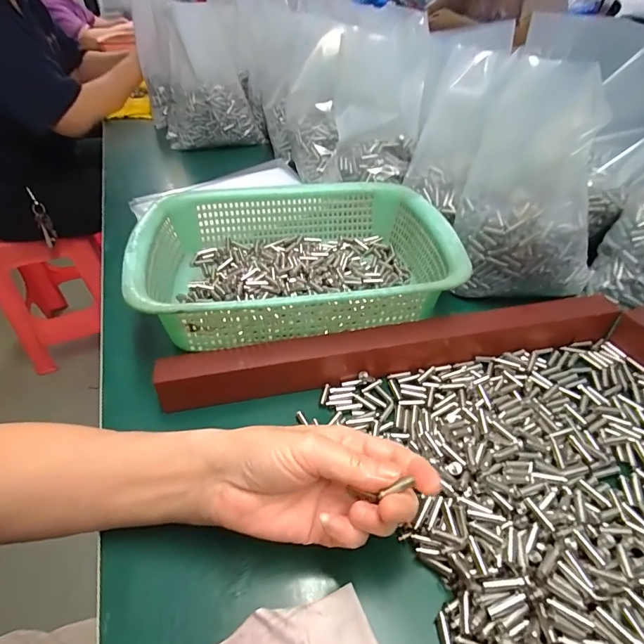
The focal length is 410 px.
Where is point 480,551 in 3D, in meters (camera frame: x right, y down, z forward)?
(0.089, 0.129, 0.231)

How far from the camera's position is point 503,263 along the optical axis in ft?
1.296

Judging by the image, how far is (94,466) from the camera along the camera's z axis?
24.5 centimetres

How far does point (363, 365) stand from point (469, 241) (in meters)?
0.167

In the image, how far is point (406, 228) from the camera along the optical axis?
18.49 inches

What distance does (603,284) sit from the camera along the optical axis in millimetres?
417

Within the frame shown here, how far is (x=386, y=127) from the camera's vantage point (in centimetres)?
51.3

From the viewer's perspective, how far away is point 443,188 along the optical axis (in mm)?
466

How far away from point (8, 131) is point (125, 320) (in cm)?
84.2

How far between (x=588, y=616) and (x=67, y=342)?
4.942ft

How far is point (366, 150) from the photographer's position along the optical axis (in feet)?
1.736

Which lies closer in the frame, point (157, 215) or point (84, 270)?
point (157, 215)

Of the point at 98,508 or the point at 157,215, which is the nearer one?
the point at 98,508

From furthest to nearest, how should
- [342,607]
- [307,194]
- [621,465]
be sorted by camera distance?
[307,194]
[621,465]
[342,607]

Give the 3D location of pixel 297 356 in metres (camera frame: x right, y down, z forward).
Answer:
(-0.019, 0.027, 0.327)

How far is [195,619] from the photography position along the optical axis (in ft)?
0.741

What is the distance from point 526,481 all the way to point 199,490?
202mm

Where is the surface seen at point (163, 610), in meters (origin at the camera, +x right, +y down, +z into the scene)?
(-0.088, 0.161, 0.230)

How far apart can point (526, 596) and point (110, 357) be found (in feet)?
1.197

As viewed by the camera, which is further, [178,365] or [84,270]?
[84,270]

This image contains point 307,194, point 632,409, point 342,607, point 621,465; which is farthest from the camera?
point 307,194

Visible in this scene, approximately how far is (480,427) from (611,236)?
27.8 centimetres

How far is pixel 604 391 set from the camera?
33.8 cm
